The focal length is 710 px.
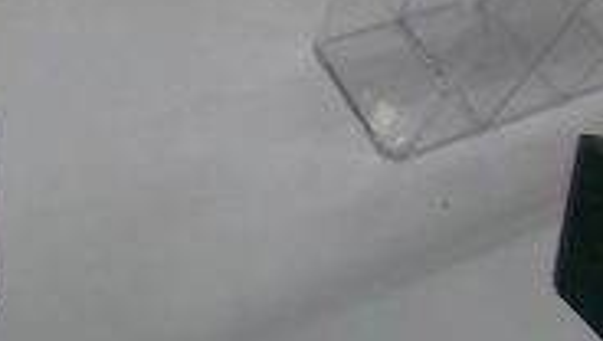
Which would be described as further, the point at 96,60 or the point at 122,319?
the point at 96,60

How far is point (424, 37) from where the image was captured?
8.64 inches

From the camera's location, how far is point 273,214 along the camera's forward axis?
9.17 inches

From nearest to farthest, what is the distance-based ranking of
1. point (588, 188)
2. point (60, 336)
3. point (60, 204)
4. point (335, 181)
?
point (588, 188), point (60, 336), point (60, 204), point (335, 181)

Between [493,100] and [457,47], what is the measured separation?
0.047m

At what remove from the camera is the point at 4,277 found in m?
0.201

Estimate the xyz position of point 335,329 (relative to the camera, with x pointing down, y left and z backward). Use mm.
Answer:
(48, -10, -217)

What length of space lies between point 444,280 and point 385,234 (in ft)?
0.077

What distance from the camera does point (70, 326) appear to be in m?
0.199

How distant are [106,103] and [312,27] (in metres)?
0.089

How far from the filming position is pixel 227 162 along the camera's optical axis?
240 mm

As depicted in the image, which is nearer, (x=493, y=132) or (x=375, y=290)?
(x=375, y=290)

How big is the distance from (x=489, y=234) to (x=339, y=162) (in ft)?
0.184

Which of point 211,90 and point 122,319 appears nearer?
point 122,319

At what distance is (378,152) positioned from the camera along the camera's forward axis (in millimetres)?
256

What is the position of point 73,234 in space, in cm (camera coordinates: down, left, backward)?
(2.0, 7.0, -21.4)

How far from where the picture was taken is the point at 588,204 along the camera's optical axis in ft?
0.327

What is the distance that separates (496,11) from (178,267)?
116 mm

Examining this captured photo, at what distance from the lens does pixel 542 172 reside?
0.269 m

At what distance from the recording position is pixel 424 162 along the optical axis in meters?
0.259

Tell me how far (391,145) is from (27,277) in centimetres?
13.0

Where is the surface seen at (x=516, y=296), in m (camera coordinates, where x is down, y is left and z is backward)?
(0.041, -0.068, -0.238)

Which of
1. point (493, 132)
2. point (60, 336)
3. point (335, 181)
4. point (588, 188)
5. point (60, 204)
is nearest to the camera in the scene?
point (588, 188)
